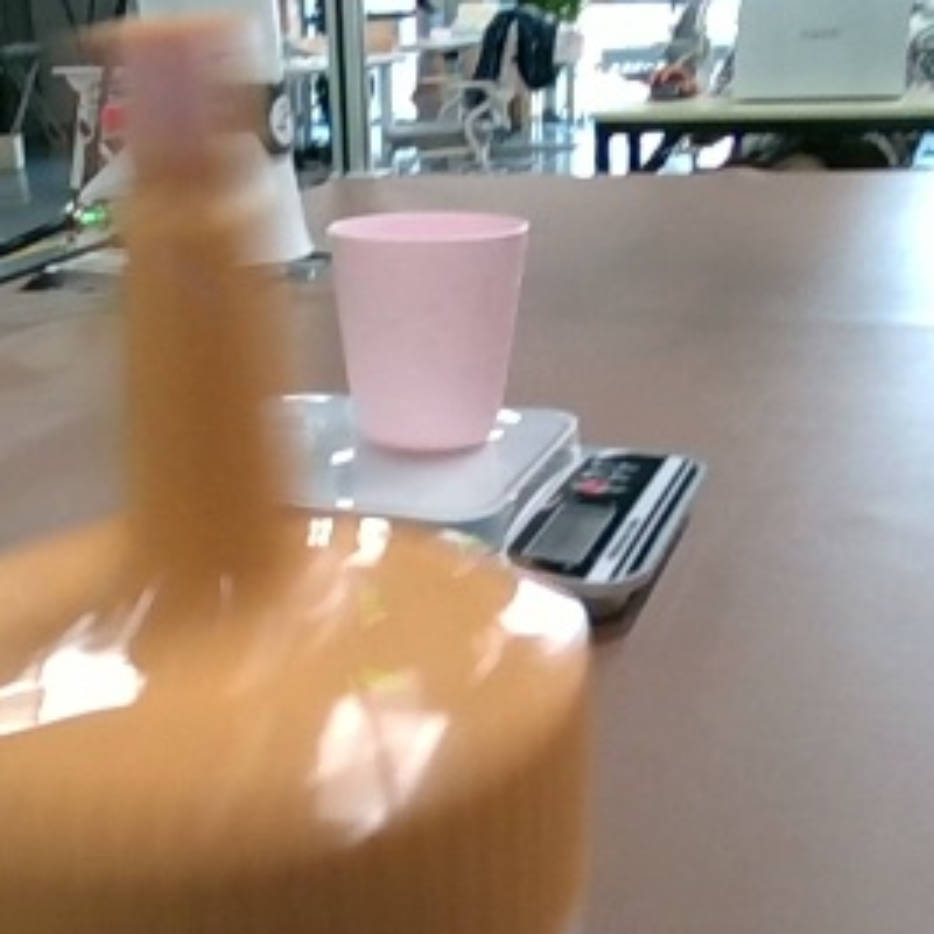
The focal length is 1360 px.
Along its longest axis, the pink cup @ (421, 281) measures 0.099 m.
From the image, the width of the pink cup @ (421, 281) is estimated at 0.065 m.
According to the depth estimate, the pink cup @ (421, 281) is 0.492 m from the camera.
